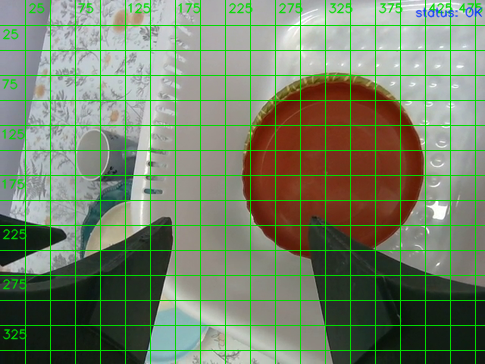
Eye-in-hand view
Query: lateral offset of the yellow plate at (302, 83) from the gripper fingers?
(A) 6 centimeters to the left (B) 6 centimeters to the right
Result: (B)
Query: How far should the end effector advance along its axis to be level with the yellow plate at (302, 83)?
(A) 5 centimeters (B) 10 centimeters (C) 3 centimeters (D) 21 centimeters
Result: (D)
